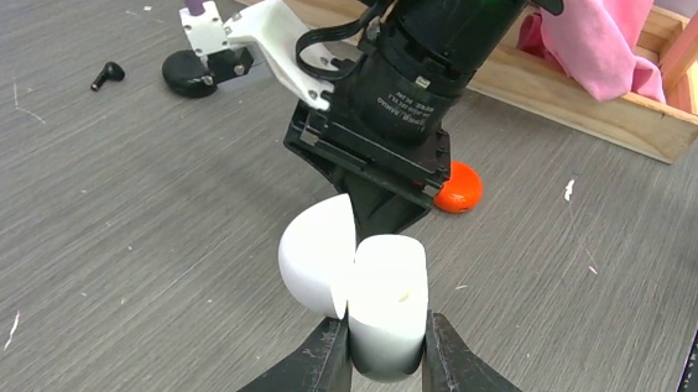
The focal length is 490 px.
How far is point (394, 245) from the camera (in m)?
0.137
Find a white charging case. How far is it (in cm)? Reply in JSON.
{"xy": [389, 298], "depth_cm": 12.2}
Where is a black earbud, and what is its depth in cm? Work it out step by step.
Location: (108, 73)
Edges: (93, 80), (122, 68)
Span in the image = √((122 - 93)² + (80 - 68)²) = 31 px
Actual span ≈ 2.6 cm
Distance = focal length × actual span / span in the image = 490 × 2.6 / 31 = 41.1 cm
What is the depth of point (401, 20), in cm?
23.7
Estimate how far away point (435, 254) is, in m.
0.385
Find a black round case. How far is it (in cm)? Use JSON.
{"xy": [186, 78], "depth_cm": 41.4}
